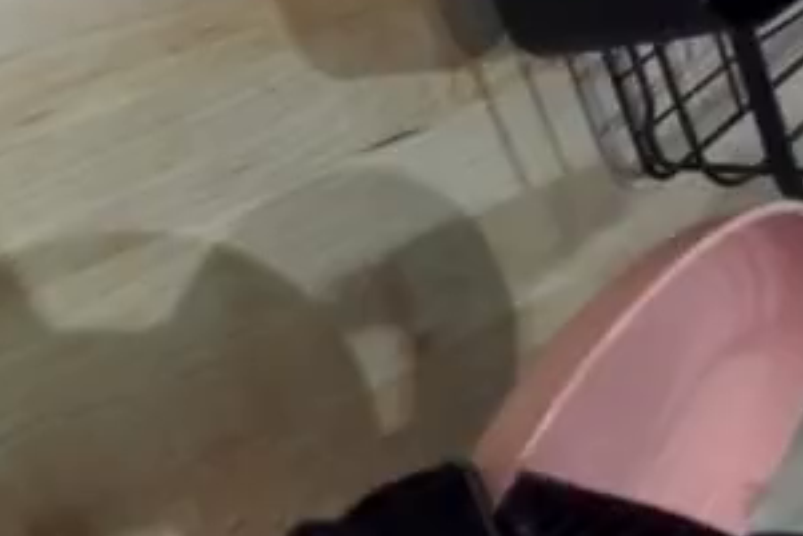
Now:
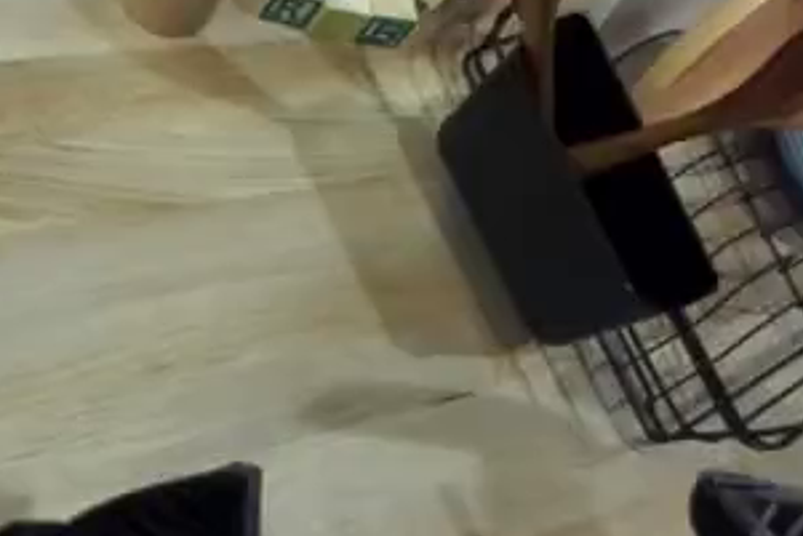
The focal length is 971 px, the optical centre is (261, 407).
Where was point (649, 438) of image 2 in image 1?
[645, 170]
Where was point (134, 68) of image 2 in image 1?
out of view
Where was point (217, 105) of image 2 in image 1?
out of view
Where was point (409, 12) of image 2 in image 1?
out of view
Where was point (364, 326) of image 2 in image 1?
[266, 37]
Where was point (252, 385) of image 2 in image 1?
[98, 152]
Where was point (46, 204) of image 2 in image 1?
out of view
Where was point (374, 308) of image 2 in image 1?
[281, 4]
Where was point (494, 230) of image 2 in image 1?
out of view
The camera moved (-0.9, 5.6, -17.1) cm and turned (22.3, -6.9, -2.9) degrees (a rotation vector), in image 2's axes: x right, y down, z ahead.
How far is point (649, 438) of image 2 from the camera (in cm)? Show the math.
Match in image 1: (645, 170)
Lens distortion: small
Without the rotation = (645, 170) rotated by (-22.3, 6.9, 2.9) degrees = (784, 575)
Shift in y = 575 − 438 = 137 px
Pixels from centre = 575 − 407 = 168 px
Depth = (focal length × move down − pixels from centre × move ahead) ÷ shift = (971 × 5.6 − 168 × (-17.1)) ÷ 137 = (5437.6 − (-2872.8)) ÷ 137 = 8310.4 ÷ 137 = 60.7 cm
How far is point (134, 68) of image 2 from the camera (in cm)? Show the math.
Match in image 1: out of view, so can't triangulate
Estimated depth ≈ 52.7 cm
